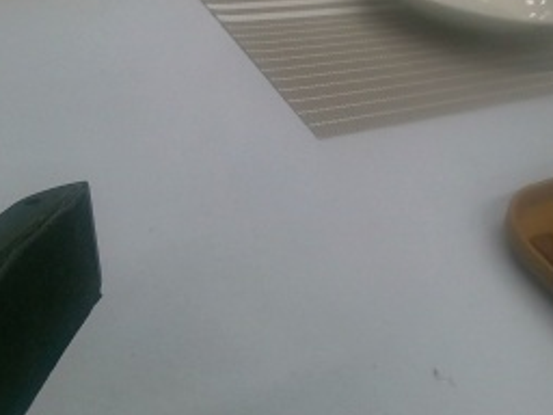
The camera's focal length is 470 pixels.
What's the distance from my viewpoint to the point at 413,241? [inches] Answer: 8.3 in.
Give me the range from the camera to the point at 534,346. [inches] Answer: The depth is 7.0 in.
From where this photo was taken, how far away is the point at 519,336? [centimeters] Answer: Its depth is about 18.1 cm.
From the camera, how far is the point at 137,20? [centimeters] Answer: Its depth is about 33.4 cm.
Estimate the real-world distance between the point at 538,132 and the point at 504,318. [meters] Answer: About 0.155 m apart.
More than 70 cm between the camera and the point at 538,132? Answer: Nope.
